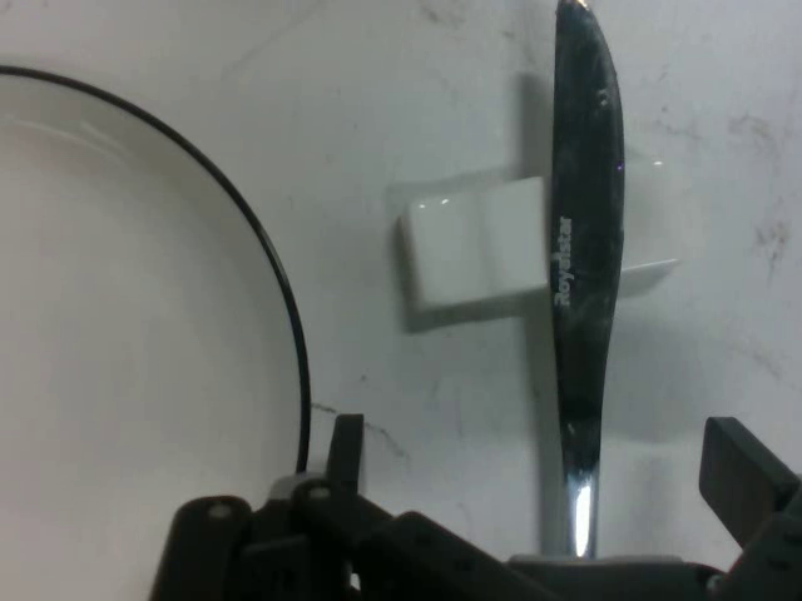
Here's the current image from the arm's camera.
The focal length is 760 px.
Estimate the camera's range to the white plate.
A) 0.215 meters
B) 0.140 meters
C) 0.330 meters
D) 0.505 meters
A) 0.215 meters
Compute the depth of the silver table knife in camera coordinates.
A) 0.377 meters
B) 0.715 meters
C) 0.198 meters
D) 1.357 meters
C) 0.198 meters
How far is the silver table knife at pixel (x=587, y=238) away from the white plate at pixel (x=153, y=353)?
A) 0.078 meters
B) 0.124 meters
B) 0.124 meters
